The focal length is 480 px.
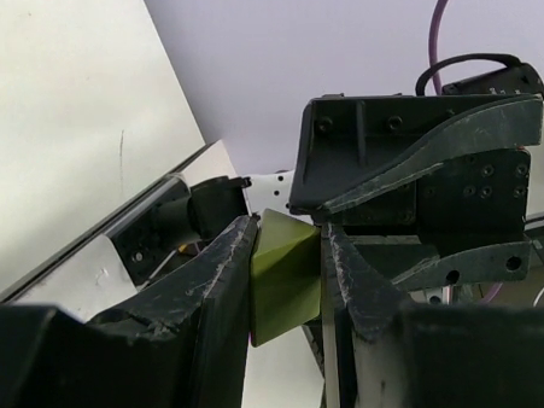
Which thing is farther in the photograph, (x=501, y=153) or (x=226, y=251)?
(x=501, y=153)

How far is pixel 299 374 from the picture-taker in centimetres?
99.8

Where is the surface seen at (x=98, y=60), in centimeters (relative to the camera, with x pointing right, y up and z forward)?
(-23.4, 19.3, 64.4)

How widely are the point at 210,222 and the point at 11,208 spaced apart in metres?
0.217

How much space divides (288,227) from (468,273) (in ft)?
0.334

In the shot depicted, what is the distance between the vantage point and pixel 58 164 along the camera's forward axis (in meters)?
0.538

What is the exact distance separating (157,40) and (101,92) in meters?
0.213

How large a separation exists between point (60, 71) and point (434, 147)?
0.528 m

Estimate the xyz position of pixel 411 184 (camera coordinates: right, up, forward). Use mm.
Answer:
(65, 9, 217)

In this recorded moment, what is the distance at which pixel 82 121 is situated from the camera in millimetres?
591

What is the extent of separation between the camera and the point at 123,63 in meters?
0.699

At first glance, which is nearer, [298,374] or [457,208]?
[457,208]

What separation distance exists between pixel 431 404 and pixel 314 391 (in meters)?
1.087

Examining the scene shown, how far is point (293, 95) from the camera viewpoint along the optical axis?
83.9 cm

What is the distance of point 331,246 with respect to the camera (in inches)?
4.62

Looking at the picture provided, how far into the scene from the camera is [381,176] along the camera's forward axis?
158 millimetres

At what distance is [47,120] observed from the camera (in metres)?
0.539

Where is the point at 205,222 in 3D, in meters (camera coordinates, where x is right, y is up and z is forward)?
(-0.082, -0.023, 0.602)

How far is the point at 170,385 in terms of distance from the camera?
59mm

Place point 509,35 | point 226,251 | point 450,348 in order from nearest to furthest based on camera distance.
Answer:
point 450,348 < point 226,251 < point 509,35

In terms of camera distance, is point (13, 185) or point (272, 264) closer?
point (272, 264)

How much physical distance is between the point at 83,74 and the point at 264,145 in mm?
363

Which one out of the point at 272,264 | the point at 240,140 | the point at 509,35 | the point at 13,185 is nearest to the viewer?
the point at 272,264
